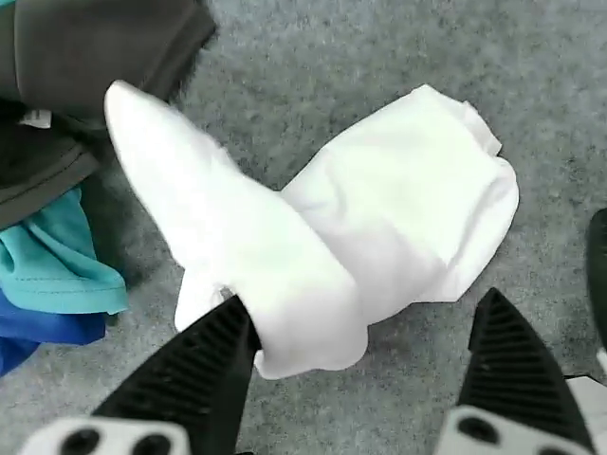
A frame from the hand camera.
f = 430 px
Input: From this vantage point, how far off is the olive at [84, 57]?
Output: Looks like 22.5 cm.
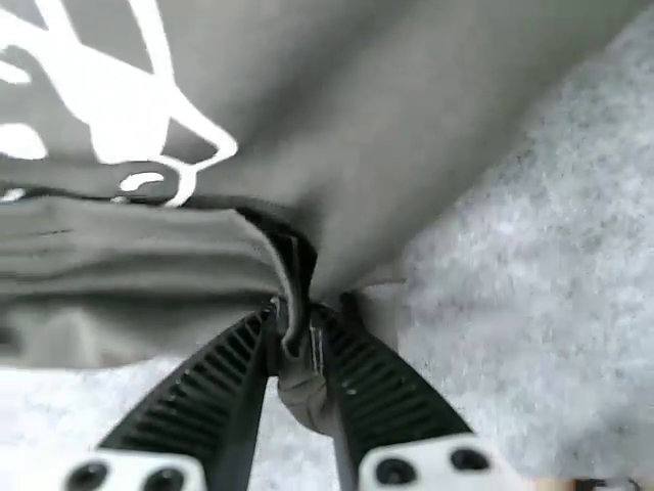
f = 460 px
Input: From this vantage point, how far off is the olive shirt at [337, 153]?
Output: Looks like 13.2 cm.
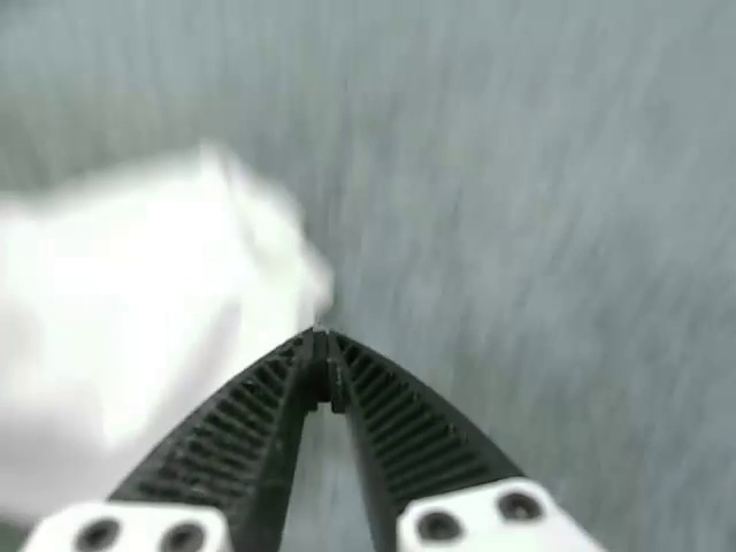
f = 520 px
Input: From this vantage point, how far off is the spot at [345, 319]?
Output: Looks like 20.7 cm.
